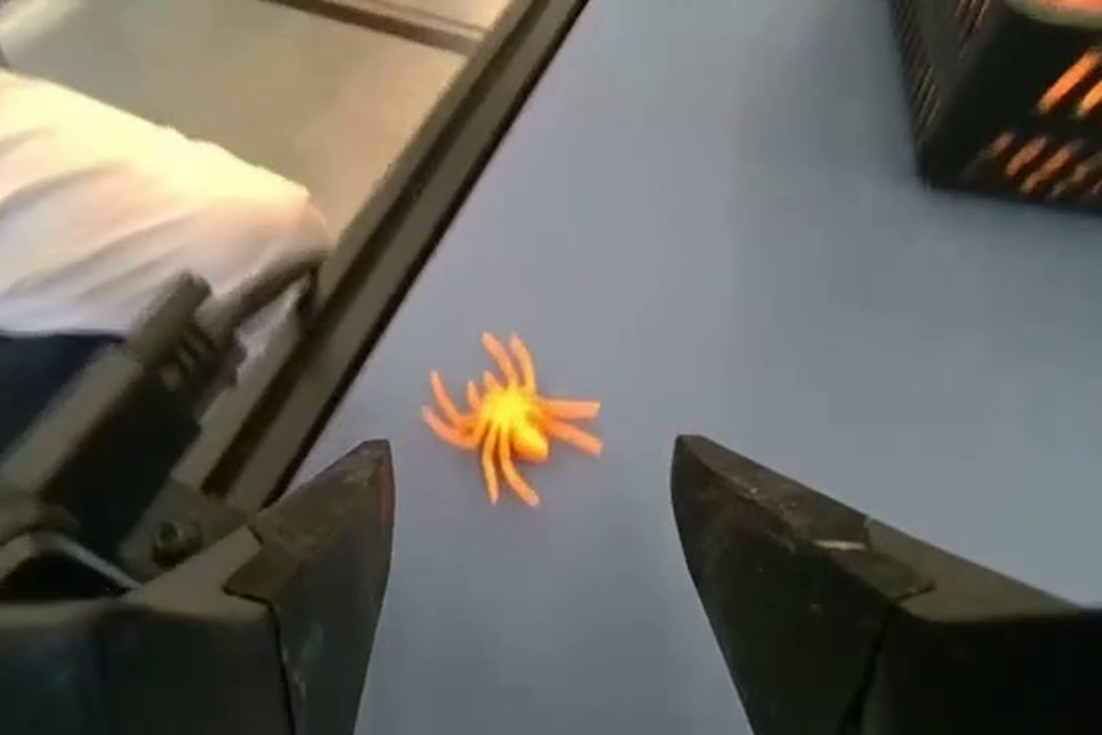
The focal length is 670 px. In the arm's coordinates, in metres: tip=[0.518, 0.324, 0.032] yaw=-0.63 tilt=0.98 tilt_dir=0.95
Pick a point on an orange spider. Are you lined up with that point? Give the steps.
Orange spider: at (511, 421)
Where the gripper would land if it went straight down: (525, 526)
Gap right in the image ≈ -0.002 m
Gap up in the image ≈ 0.021 m
Image right, in the arm's axes = (cos(yaw), sin(yaw)) = (cos(-0.63), sin(-0.63)) = (0.808, -0.589)
Image up, in the arm's axes = (-sin(yaw), cos(yaw)) = (0.589, 0.808)
Move = gap right · image right + gap up · image up = -0.002 · (0.808, -0.589) + 0.021 · (0.589, 0.808) = (0.011, 0.018) m
New position = tip + move = (0.518, 0.324) + (0.011, 0.018) = (0.529, 0.342) m
Distance to move = √(0.011² + 0.018²) = 0.021 m
Lined up (within 0.02 m)? 0.021 ≥ 0.02, so no
